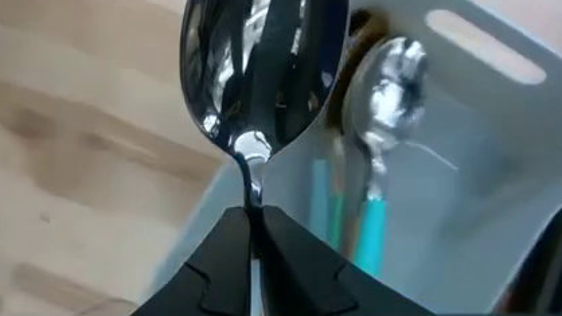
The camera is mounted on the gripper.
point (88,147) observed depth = 0.258 m
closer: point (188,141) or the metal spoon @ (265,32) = The metal spoon @ (265,32)
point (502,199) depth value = 0.256 m
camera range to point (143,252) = 0.258 m
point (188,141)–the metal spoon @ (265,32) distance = 0.169 m
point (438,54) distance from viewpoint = 0.243 m
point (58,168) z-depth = 0.256 m
